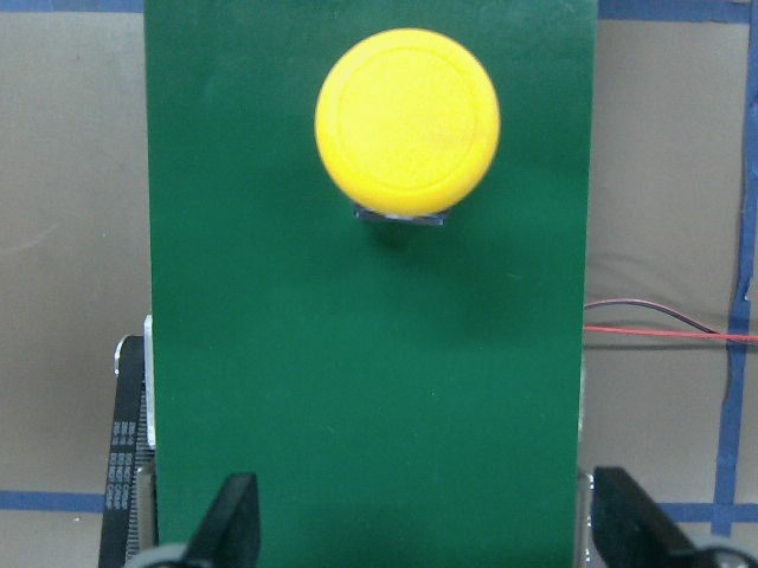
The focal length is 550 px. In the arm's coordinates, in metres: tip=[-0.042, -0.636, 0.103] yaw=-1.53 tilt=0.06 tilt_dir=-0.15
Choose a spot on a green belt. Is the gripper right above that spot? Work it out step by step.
Green belt: pixel (357, 392)
Going straight down, the gripper lands at: (414, 444)
Error right in the image ≈ -0.019 m
Error up in the image ≈ 0.020 m
Image right, in the arm's axes = (cos(yaw), sin(yaw)) = (cos(-1.53), sin(-1.53)) = (0.041, -0.999)
Image up, in the arm's axes = (-sin(yaw), cos(yaw)) = (0.999, 0.041)
Move = error right · image right + error up · image up = -0.019 · (0.041, -0.999) + 0.020 · (0.999, 0.041) = (0.019, 0.020) m
Target = tip + move = (-0.042, -0.636) + (0.019, 0.020) = (-0.023, -0.616) m
Distance to move = √(0.019² + 0.020²) = 0.028 m
Lined up (within 0.02 m)? 0.028 ≥ 0.02, so no
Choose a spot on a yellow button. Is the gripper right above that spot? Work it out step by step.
Yellow button: pixel (408, 121)
Going straight down, the gripper lands at: (414, 444)
Error right in the image ≈ -0.004 m
Error up in the image ≈ 0.097 m
Image right, in the arm's axes = (cos(yaw), sin(yaw)) = (cos(-1.53), sin(-1.53)) = (0.041, -0.999)
Image up, in the arm's axes = (-sin(yaw), cos(yaw)) = (0.999, 0.041)
Move = error right · image right + error up · image up = -0.004 · (0.041, -0.999) + 0.097 · (0.999, 0.041) = (0.097, 0.008) m
Target = tip + move = (-0.042, -0.636) + (0.097, 0.008) = (0.055, -0.628) m
Distance to move = √(0.097² + 0.008²) = 0.097 m
Lined up (within 0.02 m)? 0.097 ≥ 0.02, so no
